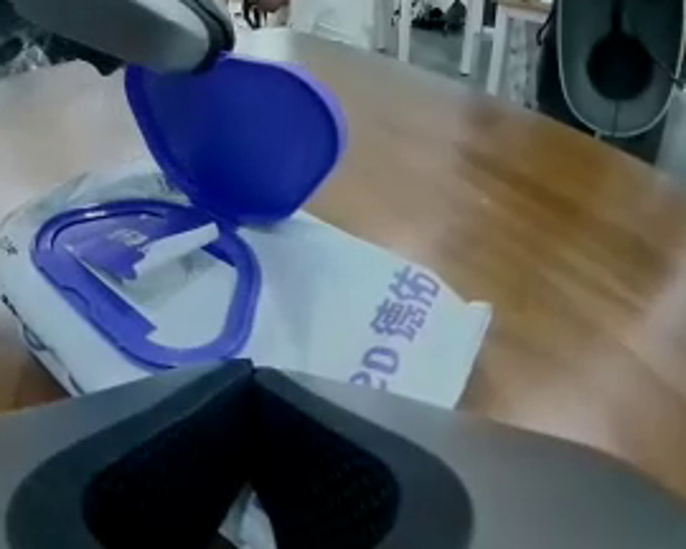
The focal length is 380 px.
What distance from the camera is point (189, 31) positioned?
0.309 ft

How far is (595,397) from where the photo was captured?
0.492 feet

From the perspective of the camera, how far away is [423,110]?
0.35 meters

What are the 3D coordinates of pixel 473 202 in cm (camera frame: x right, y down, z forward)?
(8.5, -4.4, 24.6)

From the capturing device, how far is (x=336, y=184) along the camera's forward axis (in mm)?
262

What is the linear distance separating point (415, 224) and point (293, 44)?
52.9 centimetres

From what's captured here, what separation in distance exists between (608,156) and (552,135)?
0.05 metres

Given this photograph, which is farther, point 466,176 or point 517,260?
point 466,176

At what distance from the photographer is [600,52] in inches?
34.21

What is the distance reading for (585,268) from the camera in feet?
0.66

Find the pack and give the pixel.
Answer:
[372,296]

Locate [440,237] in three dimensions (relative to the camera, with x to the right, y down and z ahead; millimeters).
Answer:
(56, -20, 221)

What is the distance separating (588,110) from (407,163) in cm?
97.7

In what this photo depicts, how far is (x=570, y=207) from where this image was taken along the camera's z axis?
0.24 m

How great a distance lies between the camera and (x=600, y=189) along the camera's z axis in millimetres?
254
